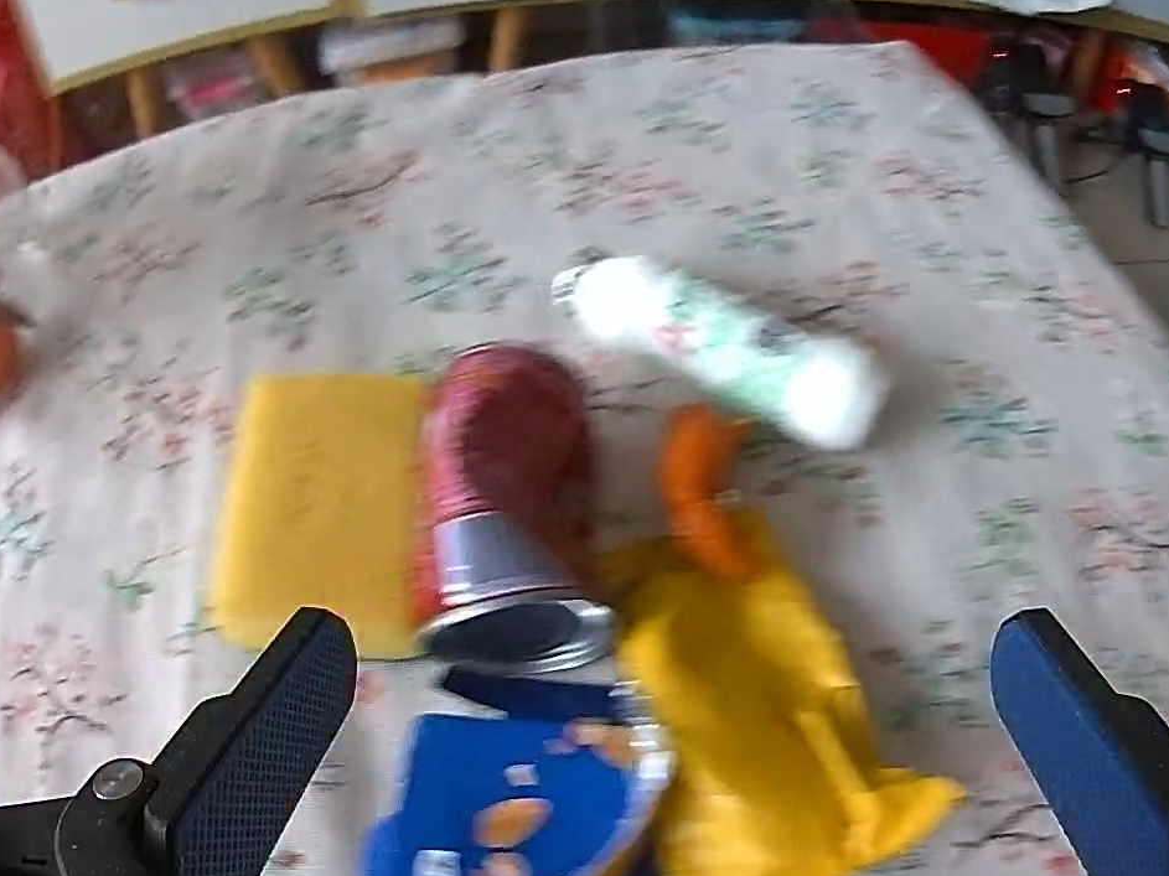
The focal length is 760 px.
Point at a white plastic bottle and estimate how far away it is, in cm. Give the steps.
Location: (815, 385)
Opposite edges: (576, 267), (875, 414)
Apparent size = √((875 - 576)² + (414 - 267)²) = 333 px
Physical size ≈ 11.3 cm
Distance from the camera = focal length · physical size / apparent size = 760 · 11.3 / 333 = 25.8 cm
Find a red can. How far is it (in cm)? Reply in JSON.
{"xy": [505, 565], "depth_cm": 17.2}
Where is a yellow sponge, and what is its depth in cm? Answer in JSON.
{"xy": [319, 514], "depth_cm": 19.3}
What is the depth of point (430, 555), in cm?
17.8
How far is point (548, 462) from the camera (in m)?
0.202
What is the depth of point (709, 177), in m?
0.337
